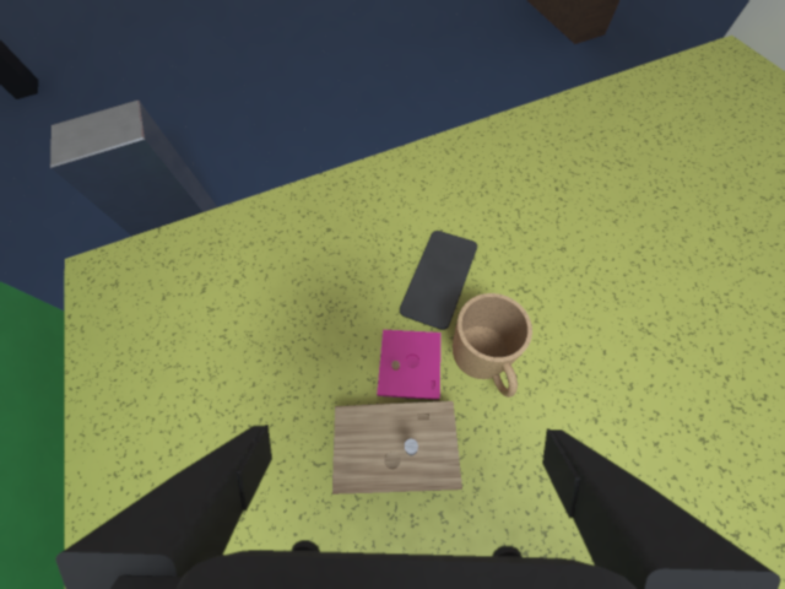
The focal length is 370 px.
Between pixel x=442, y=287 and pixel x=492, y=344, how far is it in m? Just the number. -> 0.11
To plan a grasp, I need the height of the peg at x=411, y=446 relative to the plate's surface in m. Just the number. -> 0.06
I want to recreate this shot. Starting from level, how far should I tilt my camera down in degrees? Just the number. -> 64
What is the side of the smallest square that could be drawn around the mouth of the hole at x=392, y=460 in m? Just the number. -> 0.02
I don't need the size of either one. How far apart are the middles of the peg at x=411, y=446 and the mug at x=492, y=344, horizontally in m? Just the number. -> 0.16
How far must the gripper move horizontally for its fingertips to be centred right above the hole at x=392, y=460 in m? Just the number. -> 0.02
